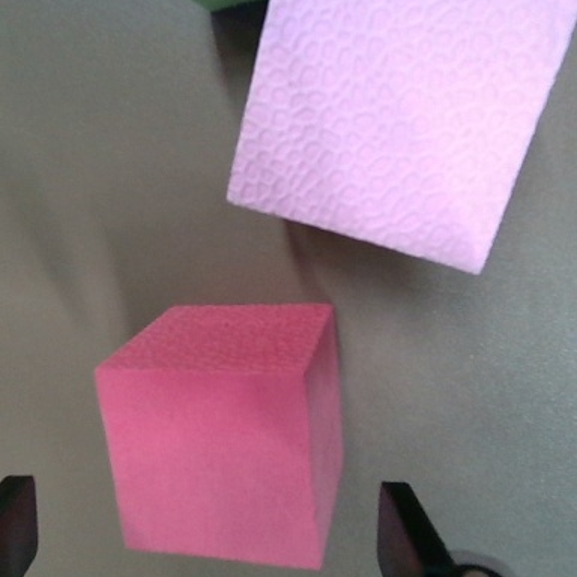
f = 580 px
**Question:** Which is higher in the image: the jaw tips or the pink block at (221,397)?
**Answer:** The pink block at (221,397) is higher in the image.

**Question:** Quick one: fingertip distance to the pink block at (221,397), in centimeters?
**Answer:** It's 3.6 centimeters.

